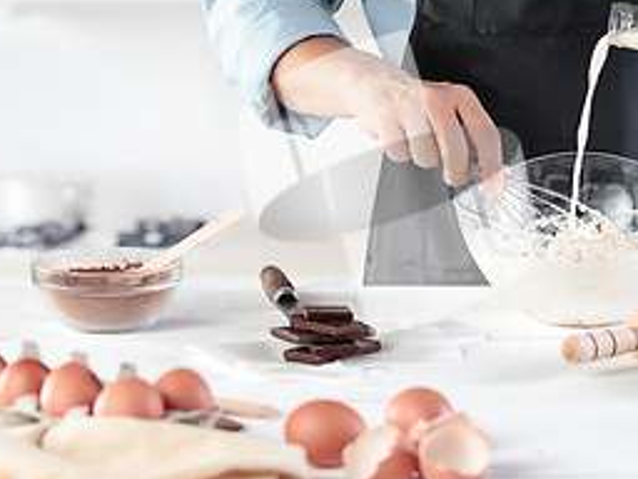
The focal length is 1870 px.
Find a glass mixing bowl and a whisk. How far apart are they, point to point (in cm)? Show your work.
Glass mixing bowl: pixel (574, 258), depth: about 193.4 cm
Whisk: pixel (544, 208), depth: about 211.3 cm
Gap across the image: about 5.8 cm
Depth gap = 211.3 - 193.4 = 17.9 cm
Total distance = sqrt(gap across the image^2 + depth gap^2) = sqrt(5.8^2 + 17.9^2) = 18.8 cm
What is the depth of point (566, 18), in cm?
227.7
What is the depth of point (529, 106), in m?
2.293
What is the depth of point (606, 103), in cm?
229.9
